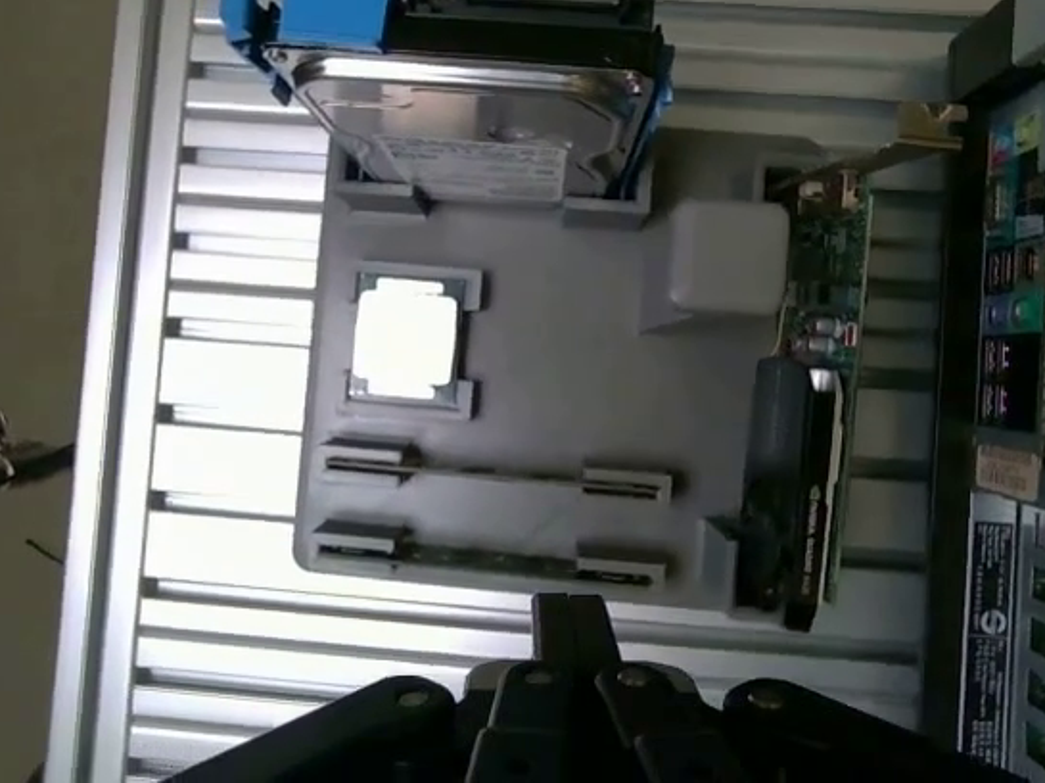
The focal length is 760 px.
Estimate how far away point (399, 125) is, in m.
0.227
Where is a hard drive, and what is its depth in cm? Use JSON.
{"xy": [457, 93], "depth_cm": 19.7}
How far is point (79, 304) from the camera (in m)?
1.291
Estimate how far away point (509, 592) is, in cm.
32.8
